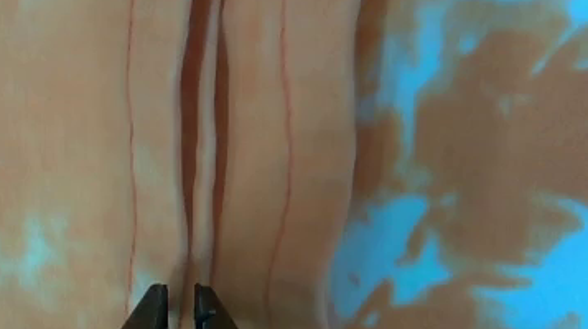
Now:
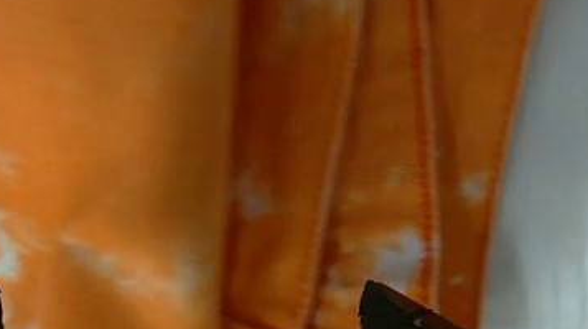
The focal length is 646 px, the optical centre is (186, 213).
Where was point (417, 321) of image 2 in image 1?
on the gripper
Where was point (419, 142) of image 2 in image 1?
out of view
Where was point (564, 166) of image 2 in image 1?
out of view
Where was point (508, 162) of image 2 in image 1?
out of view
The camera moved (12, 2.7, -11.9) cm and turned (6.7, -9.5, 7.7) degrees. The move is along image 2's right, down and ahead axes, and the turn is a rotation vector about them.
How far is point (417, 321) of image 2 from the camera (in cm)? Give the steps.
Match in image 1: it moves with the camera, so can't triangulate
Estimated depth ≈ 11.9 cm
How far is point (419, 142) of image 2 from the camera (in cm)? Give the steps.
Match in image 1: out of view, so can't triangulate
Estimated depth ≈ 17.9 cm
